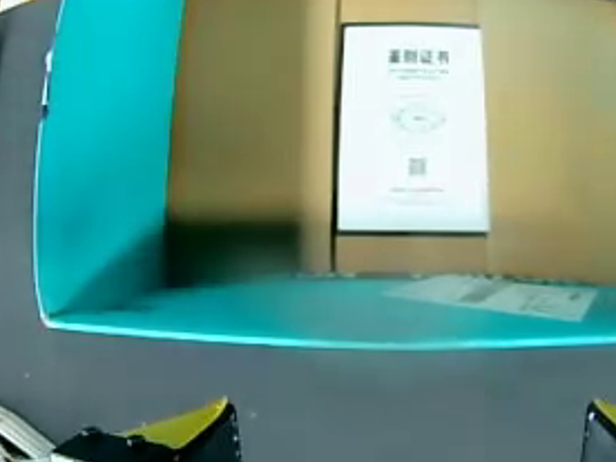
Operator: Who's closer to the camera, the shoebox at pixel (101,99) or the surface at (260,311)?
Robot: surface at (260,311)
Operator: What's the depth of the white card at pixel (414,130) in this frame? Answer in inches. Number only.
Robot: 13.3
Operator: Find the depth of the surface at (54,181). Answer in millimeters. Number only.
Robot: 241
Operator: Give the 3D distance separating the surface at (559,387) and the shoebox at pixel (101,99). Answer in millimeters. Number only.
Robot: 391
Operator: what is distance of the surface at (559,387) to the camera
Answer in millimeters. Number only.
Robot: 314
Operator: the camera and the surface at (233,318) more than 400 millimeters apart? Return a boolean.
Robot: false
